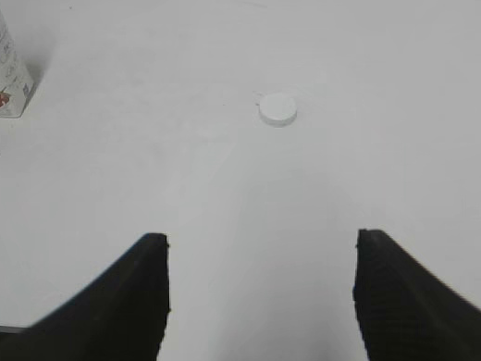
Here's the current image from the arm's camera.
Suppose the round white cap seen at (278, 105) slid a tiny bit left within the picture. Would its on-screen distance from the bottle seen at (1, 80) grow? No.
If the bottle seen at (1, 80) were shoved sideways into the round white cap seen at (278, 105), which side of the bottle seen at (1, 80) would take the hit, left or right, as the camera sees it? Right.
